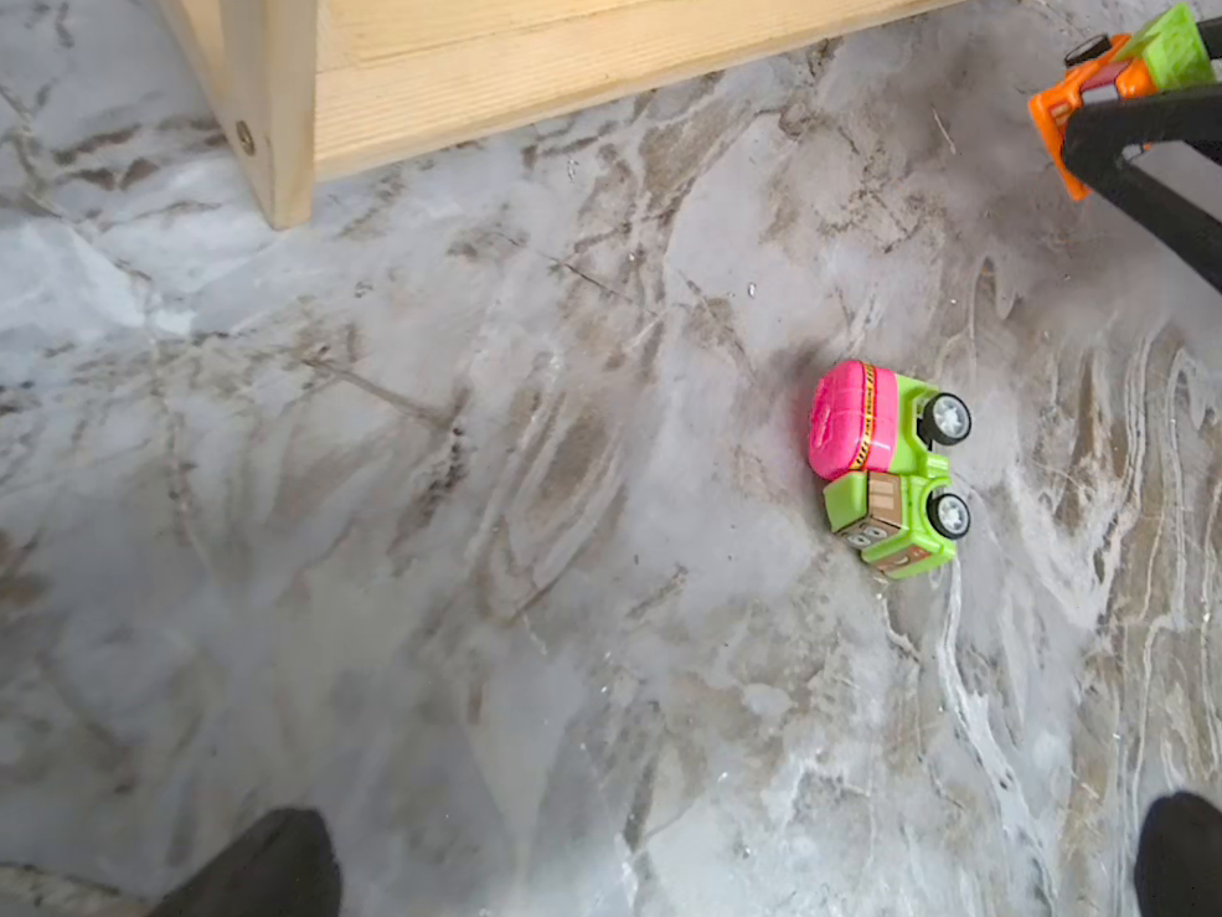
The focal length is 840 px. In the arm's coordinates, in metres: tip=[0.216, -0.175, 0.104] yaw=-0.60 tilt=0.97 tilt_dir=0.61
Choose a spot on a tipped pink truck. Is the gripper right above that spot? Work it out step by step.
Tipped pink truck: at (883, 468)
Going straight down, the gripper lands at: (523, 805)
Error right in the picture ≈ 0.077 m
Error up in the picture ≈ 0.071 m
Picture right, in the arm's axes = (cos(yaw), sin(yaw)) = (cos(-0.60), sin(-0.60)) = (0.825, -0.565)
Picture up, in the arm's axes = (-sin(yaw), cos(yaw)) = (0.565, 0.825)
Move = error right × picture right + error up × picture up = 0.077 × (0.825, -0.565) + 0.071 × (0.565, 0.825) = (0.104, 0.015) m
Goal = tip + move = (0.216, -0.175) + (0.104, 0.015) = (0.320, -0.160) m
Length of the move = √(0.104² + 0.015²) = 0.105 m
Lined up (within 0.02 m)? 0.105 ≥ 0.02, so no
